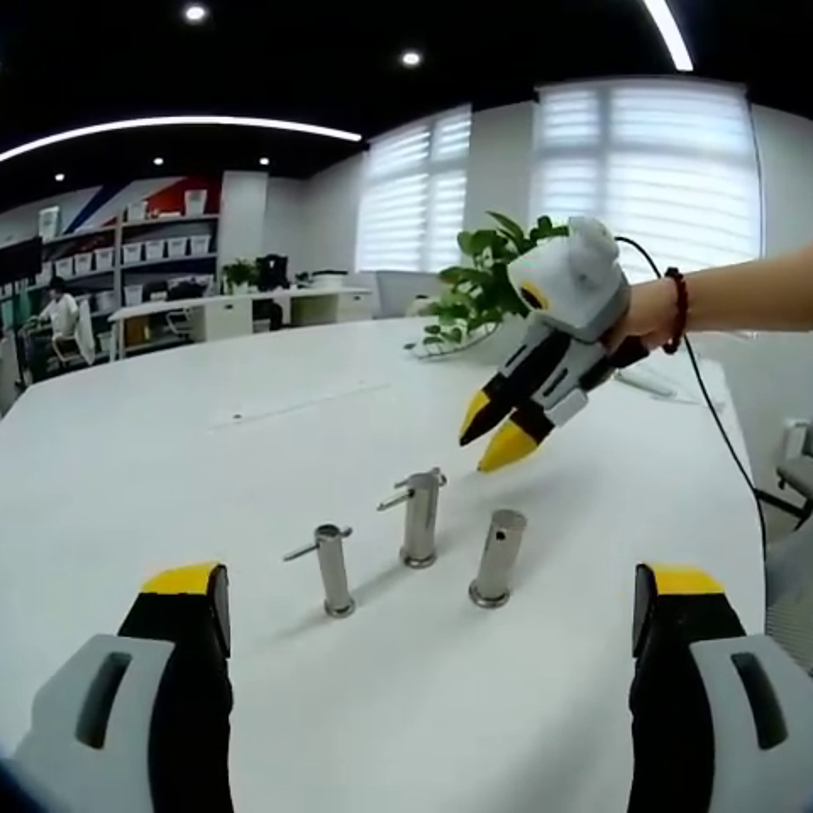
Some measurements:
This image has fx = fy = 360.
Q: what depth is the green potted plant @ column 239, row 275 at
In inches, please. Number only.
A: 121.0
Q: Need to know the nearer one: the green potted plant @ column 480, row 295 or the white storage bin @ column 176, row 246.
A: green potted plant
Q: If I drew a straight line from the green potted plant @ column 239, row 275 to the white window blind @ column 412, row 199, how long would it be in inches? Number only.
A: 80.6
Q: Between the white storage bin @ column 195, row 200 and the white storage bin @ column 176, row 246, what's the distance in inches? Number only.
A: 29.4
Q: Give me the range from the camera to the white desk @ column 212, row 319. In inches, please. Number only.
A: 99.0
